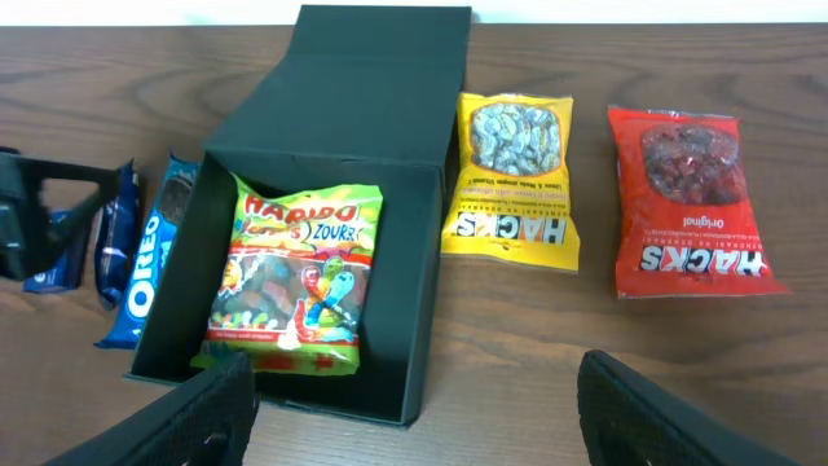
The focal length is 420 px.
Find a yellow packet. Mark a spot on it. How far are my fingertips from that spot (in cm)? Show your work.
Where the fingertips would meet: pixel (409, 385), depth ≈ 9.5 cm
Yellow packet: pixel (510, 225), depth ≈ 35.1 cm
Forward = object depth − fingertip depth = 35.1 − 9.5 = 25.6 cm
Right of the fingertips ≈ 8.4 cm
Down from the fingertips ≈ -3.9 cm
Total distance = √(forward² + right² + down²) = √(25.6² + 8.4² + (-3.9)²) = 27.2 cm
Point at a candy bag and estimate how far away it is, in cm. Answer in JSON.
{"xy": [691, 254], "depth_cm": 32.5}
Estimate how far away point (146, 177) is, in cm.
43.5
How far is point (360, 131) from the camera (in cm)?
34.7
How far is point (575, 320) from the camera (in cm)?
33.9
